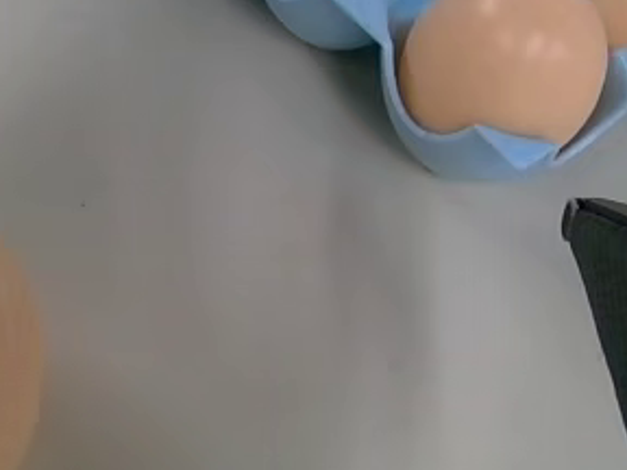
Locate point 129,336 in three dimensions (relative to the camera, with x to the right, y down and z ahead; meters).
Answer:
(-0.033, 0.018, 0.155)

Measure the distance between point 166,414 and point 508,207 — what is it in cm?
9.2

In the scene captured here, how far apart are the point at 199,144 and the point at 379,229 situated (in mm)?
43

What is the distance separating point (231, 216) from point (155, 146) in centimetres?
2.4

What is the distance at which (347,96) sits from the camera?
20.9cm

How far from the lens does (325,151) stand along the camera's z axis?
0.640ft

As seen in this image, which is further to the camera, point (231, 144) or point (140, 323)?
point (231, 144)

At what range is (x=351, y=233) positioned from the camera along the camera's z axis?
0.596 ft

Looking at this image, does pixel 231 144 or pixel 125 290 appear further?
pixel 231 144

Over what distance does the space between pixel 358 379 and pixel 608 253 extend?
7.1 centimetres

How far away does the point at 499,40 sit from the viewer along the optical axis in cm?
17.3

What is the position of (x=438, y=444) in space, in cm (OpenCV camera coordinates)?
(2.1, 3.6, 15.5)

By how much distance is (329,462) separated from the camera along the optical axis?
0.149m

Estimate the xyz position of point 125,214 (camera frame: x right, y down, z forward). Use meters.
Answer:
(-0.038, -0.004, 0.171)

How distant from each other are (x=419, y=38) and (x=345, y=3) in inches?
0.69

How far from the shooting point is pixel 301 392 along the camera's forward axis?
0.512ft

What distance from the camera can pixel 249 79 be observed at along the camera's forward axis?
204mm

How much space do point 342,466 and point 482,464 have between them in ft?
0.081

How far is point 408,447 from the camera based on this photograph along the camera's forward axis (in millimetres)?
154

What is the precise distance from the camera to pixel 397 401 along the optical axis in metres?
0.159
